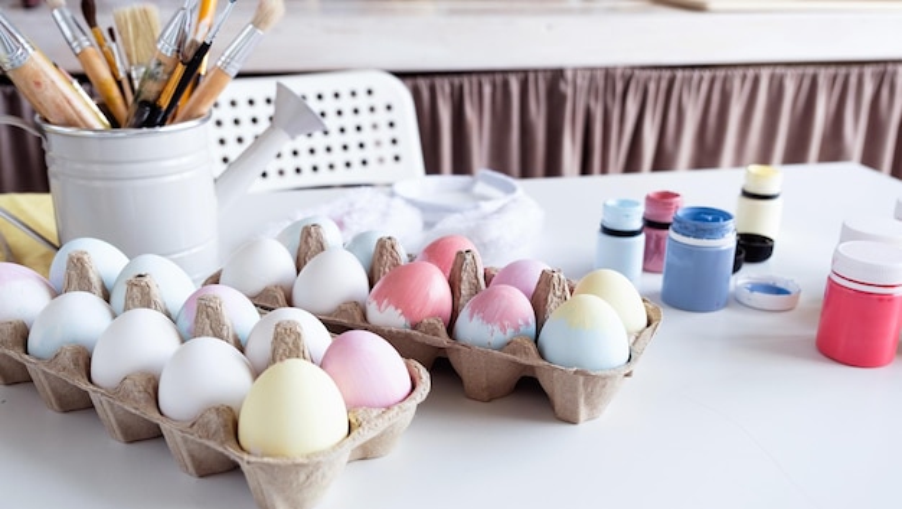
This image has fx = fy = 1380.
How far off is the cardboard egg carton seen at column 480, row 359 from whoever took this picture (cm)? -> About 69.9 cm.
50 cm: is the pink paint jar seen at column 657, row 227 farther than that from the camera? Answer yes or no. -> yes
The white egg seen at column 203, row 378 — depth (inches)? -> The white egg seen at column 203, row 378 sits about 24.7 in away.
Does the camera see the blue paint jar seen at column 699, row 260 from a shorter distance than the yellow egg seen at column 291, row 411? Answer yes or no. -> no
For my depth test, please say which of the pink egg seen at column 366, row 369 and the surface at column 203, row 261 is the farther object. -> The surface at column 203, row 261 is further away.
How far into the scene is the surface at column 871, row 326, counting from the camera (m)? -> The camera is 0.752 m from the surface at column 871, row 326.
